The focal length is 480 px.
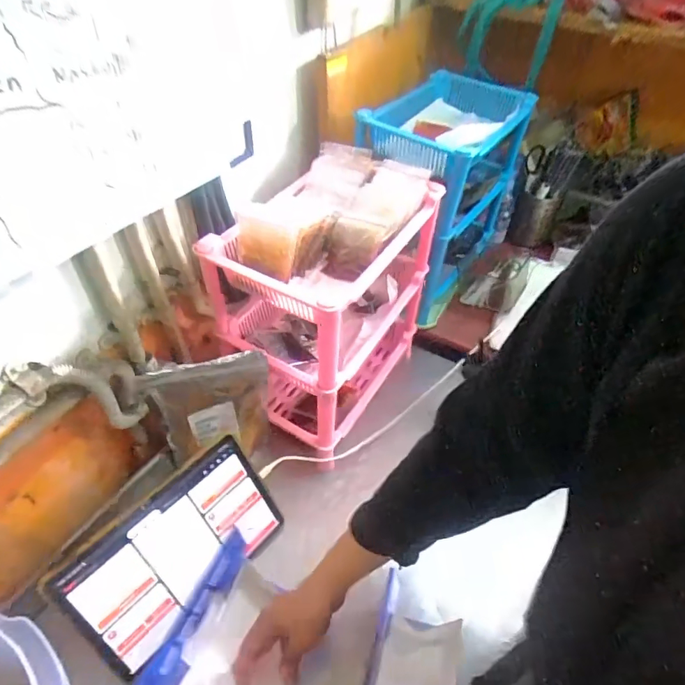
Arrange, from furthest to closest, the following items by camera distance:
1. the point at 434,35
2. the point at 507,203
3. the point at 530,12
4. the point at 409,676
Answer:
the point at 507,203
the point at 434,35
the point at 530,12
the point at 409,676

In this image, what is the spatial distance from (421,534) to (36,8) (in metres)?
0.541

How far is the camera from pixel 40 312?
19.60 inches

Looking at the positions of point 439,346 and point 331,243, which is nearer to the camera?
point 331,243

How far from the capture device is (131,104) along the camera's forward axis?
26.66 inches

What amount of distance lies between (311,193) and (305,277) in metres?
0.128

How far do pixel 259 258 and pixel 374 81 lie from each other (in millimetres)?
440

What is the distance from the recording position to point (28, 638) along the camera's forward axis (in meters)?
0.382

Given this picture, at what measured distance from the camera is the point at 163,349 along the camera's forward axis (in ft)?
2.079

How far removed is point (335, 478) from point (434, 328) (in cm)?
33.8

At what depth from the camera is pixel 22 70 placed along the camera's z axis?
1.151ft

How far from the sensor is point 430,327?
0.903 metres

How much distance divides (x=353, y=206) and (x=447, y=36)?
53.9 centimetres

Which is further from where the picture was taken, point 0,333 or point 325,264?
point 325,264

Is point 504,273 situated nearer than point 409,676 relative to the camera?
No

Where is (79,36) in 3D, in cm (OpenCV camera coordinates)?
(-21.0, -24.4, 37.9)

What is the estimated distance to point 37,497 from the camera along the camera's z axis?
556 millimetres

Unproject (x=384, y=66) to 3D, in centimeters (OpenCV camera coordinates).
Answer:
(6.9, -46.0, 79.1)

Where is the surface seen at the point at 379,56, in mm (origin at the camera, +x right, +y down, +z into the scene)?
(58, -456, 758)

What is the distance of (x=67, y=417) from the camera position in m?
0.559

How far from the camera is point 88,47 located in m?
0.393

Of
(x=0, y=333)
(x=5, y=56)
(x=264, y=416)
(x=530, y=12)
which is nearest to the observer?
(x=5, y=56)

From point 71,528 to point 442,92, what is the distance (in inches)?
34.74
